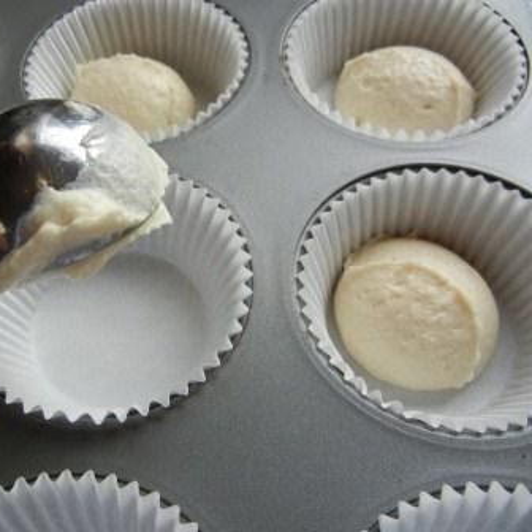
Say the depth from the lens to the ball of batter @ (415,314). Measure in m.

0.239 m.

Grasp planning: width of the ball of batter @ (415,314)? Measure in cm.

4.0 cm.

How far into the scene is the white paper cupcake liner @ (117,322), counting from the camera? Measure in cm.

26.1 cm.

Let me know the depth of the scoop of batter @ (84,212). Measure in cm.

18.5 cm.

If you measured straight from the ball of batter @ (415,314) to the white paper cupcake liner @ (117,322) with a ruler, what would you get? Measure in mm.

75 mm.

